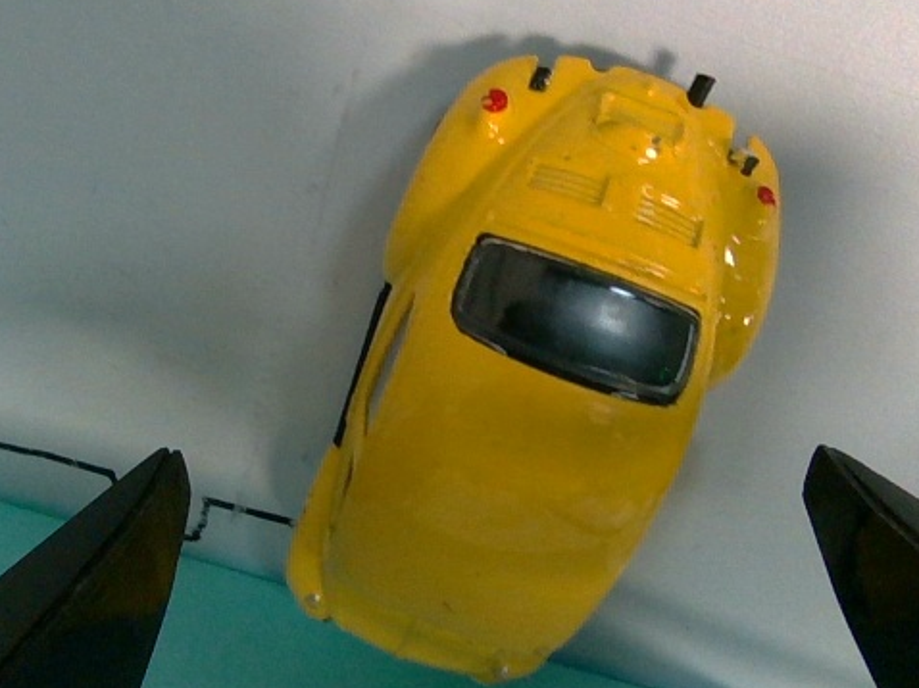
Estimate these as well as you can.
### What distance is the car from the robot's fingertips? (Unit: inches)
0.8 inches

